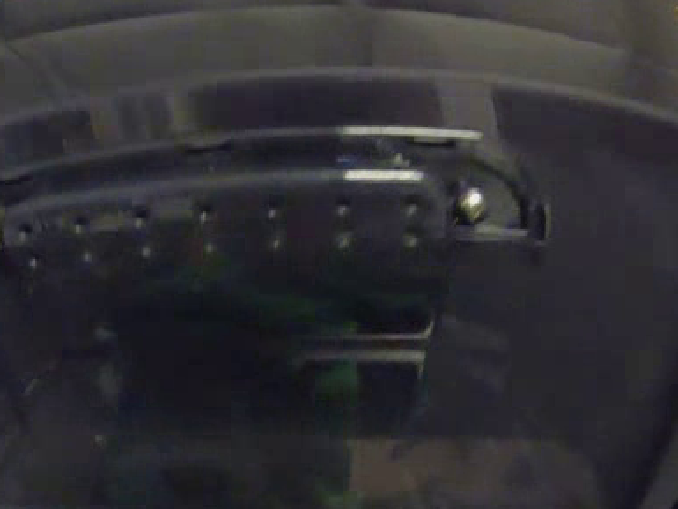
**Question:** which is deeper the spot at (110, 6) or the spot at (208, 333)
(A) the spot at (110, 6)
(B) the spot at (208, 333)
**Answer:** A

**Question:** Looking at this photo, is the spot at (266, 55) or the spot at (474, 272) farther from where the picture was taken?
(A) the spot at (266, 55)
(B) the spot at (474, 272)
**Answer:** A

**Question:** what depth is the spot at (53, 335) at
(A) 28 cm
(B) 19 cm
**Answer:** B

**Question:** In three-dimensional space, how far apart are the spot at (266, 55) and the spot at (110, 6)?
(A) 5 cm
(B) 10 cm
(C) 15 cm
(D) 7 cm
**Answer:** C

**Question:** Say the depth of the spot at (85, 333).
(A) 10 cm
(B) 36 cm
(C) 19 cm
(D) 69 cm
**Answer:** C

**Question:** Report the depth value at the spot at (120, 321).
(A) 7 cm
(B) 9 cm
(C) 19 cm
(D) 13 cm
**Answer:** C

